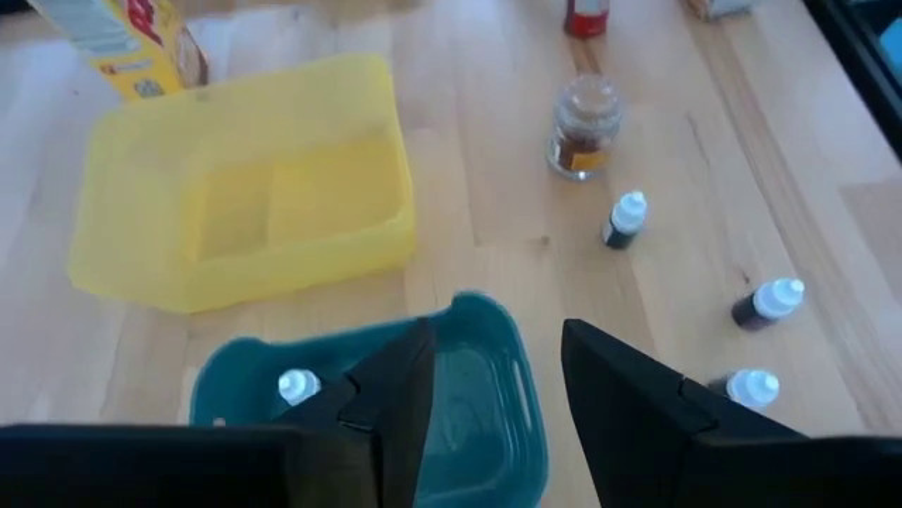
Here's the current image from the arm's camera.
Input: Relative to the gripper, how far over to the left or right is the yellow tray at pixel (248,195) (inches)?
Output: I'd say 6.3 inches to the left.
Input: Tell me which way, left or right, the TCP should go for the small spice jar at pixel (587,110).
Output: The small spice jar at pixel (587,110)? right.
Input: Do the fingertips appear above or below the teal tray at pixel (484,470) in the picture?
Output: In the picture, the fingertips are above the teal tray at pixel (484,470).
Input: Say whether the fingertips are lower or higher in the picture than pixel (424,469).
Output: The fingertips are higher in the picture.
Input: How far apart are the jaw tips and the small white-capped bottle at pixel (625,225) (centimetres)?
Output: 17.9 centimetres.
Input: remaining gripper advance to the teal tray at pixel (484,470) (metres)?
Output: Around 0.091 metres to go.
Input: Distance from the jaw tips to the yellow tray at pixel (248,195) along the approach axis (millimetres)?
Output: Approximately 225 millimetres.
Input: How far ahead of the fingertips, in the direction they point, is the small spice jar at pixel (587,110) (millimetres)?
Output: The small spice jar at pixel (587,110): 180 millimetres.
